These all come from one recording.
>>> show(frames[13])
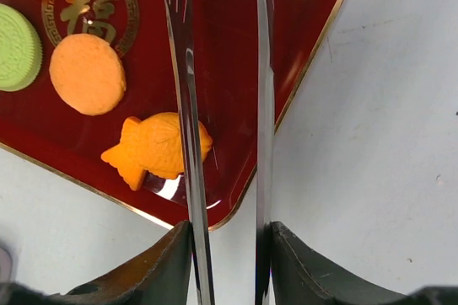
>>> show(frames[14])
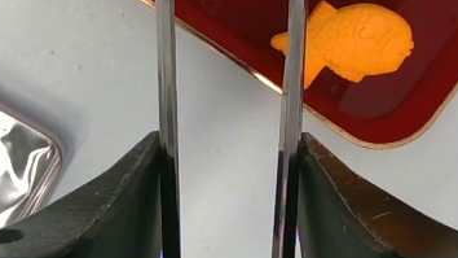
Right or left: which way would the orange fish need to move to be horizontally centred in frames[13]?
right

